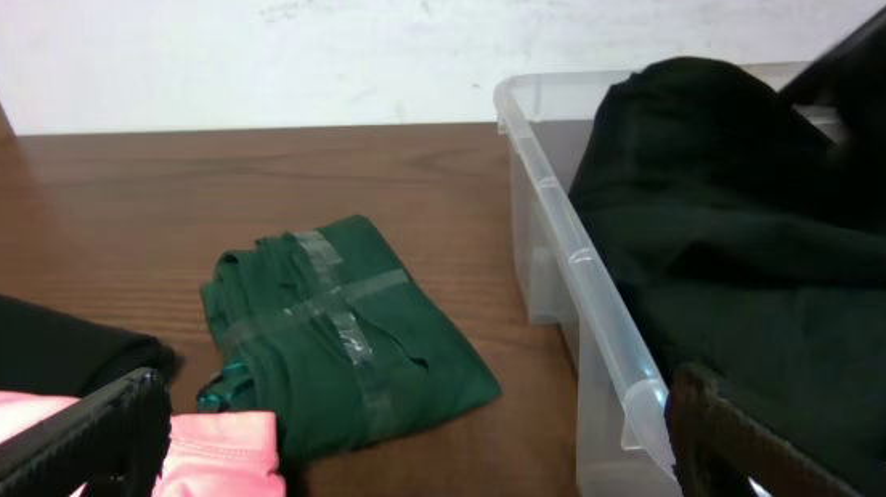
Tool tip moves 140 mm along its heading. Still short of the pink cloth at column 219, row 457 afterwards? Answer: no
What distance lies between the black cloth at column 0, row 340 and the tips of the gripper in mm? No need to be exact. Leave out the unit. Answer: 294
To get the pink cloth at column 219, row 457 straight ahead of the gripper, up or down in its camera view? Answer: down
Test item: indicate whether the folded green cloth at column 347, row 327 is located left or right of the gripper. Answer: left
After going 400 mm forward, am I still short of the folded green cloth at column 347, row 327? Answer: no
The pink cloth at column 219, row 457, relative to the gripper: left side or right side? Answer: left
